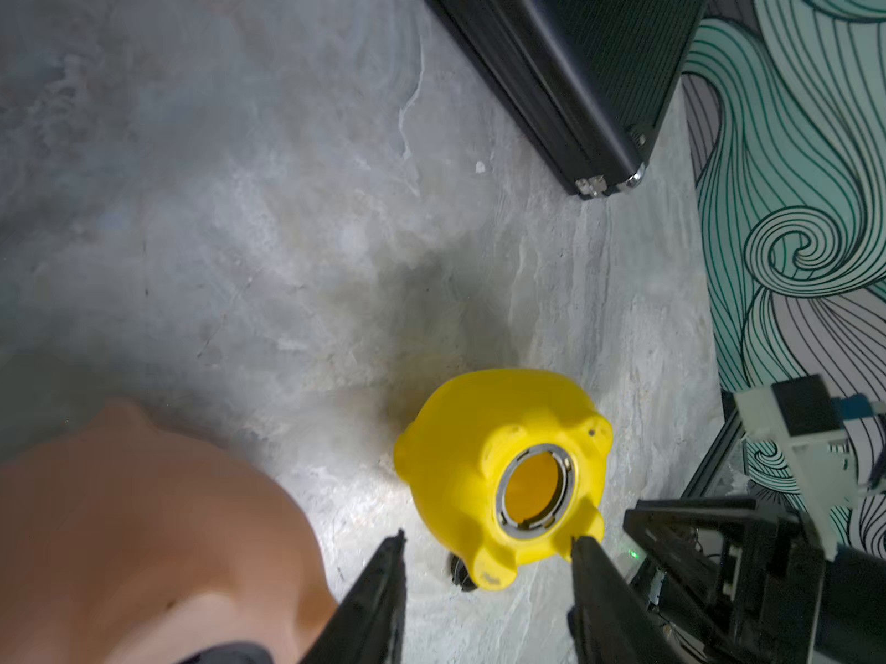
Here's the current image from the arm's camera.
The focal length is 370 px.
**Compute the left/right, up/down and forward/back components of the move to the peach pig located at column 107, row 546, in the hand frame.
1) right 9 centimeters, then up 0 centimeters, then back 0 centimeters 2) left 9 centimeters, then up 0 centimeters, then back 0 centimeters**
2

